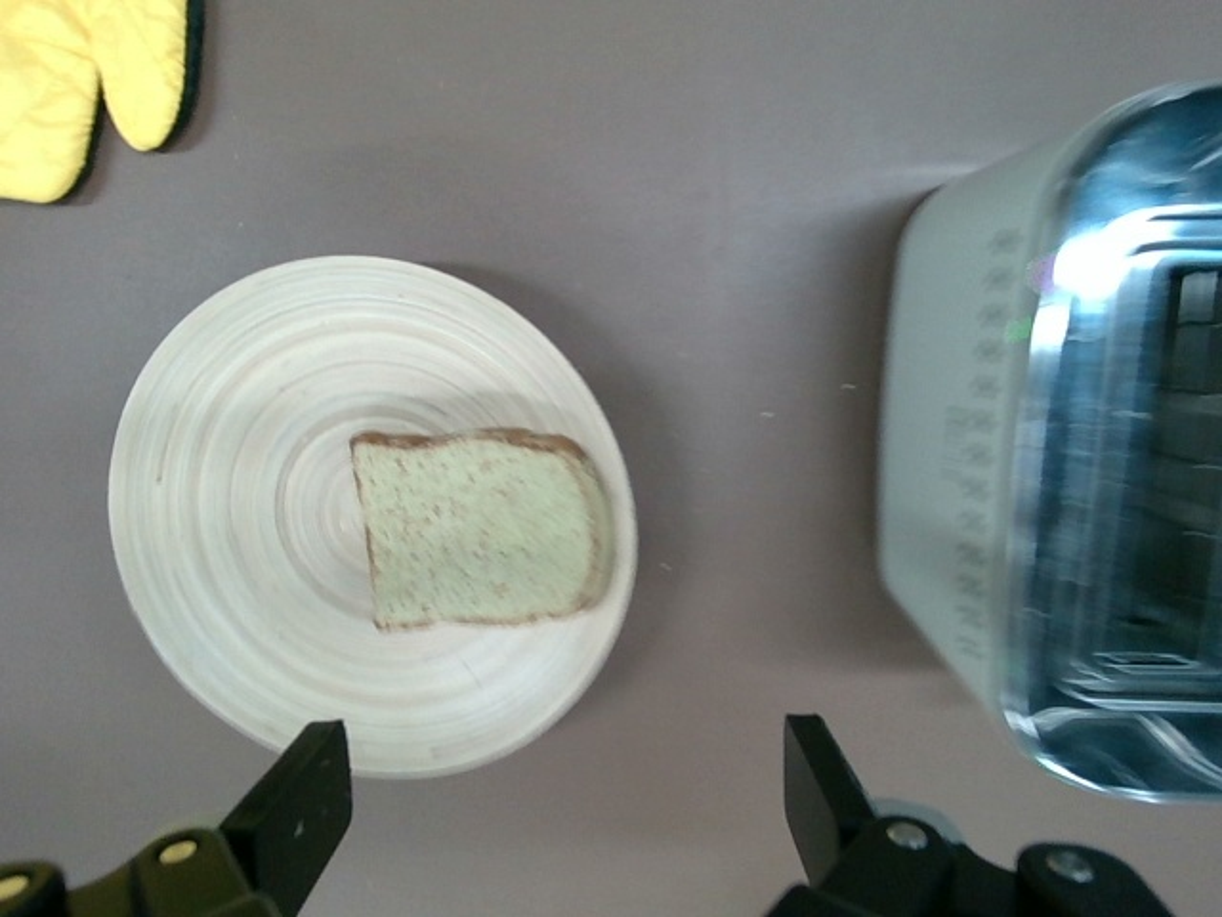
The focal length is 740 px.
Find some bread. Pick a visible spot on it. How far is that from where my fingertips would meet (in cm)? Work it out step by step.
Where the fingertips would meet: pixel (566, 730), depth ≈ 16.4 cm
Bread: pixel (487, 530), depth ≈ 41.6 cm
Ahead = object depth - fingertip depth = 41.6 - 16.4 = 25.2 cm
Right of the fingertips ≈ -6.1 cm
Down from the fingertips ≈ -2.1 cm
Total distance = sqrt(ahead^2 + right^2 + down^2) = sqrt(25.2^2 + (-6.1)^2 + (-2.1)^2) = 26.0 cm
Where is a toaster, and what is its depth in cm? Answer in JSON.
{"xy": [1072, 514], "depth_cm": 25.1}
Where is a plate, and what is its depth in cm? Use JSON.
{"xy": [230, 554], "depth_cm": 44.8}
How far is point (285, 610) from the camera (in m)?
0.456
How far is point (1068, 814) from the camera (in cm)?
46.5
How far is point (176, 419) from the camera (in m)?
0.424
